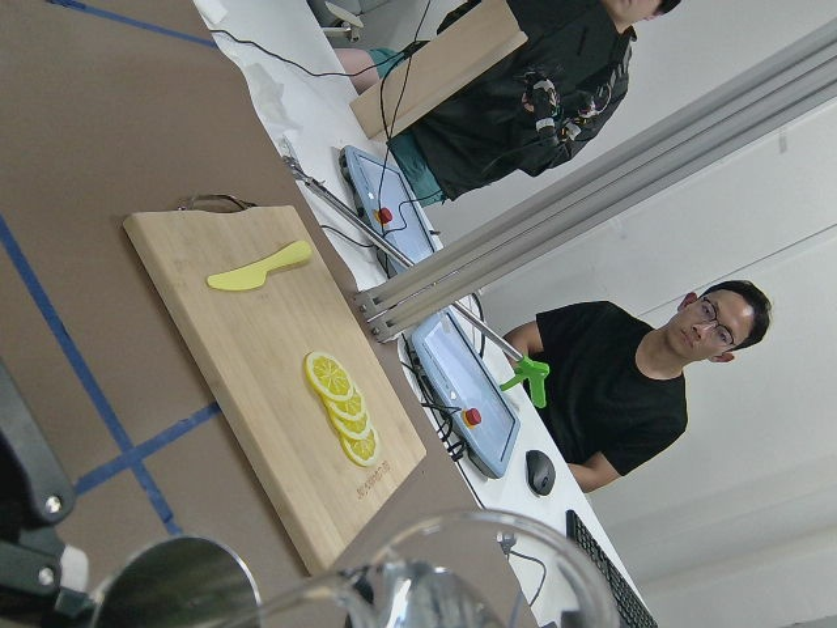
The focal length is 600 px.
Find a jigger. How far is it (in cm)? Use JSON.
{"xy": [177, 582], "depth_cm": 21.1}
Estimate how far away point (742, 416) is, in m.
2.481
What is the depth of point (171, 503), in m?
0.419
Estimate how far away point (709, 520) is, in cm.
256.3
